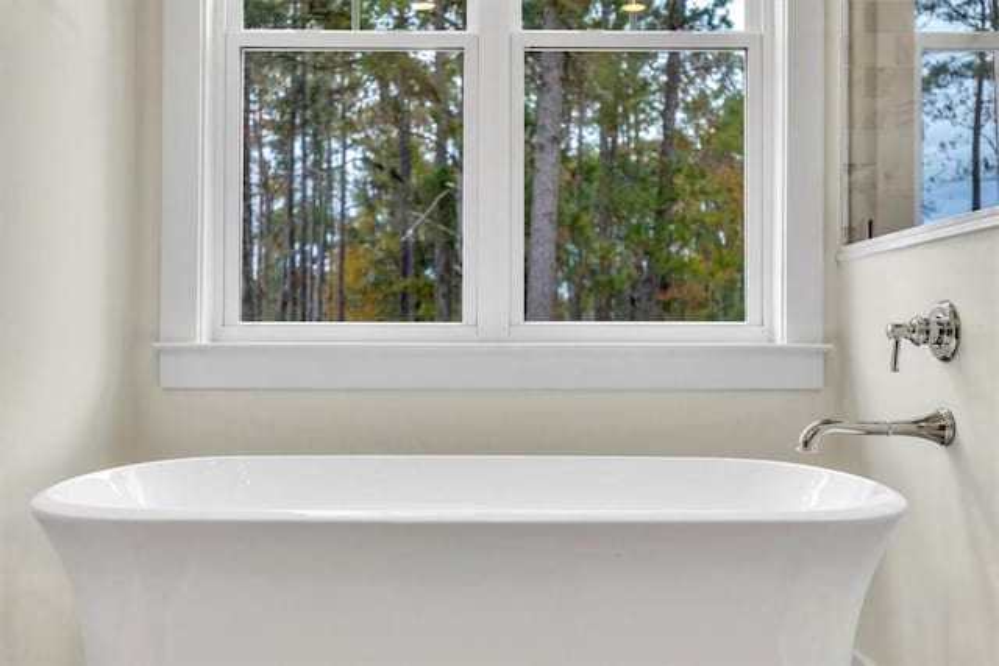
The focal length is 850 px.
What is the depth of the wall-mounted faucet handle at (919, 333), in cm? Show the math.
Edges: (888, 339), (961, 325)
Real size: about 13.9 cm
Apparent size = sqrt((961 - 888)^2 + (339 - 325)^2) = 74 px
Distance from the camera = focal length * real size / apparent size = 850 * 13.9 / 74 = 159.7 cm
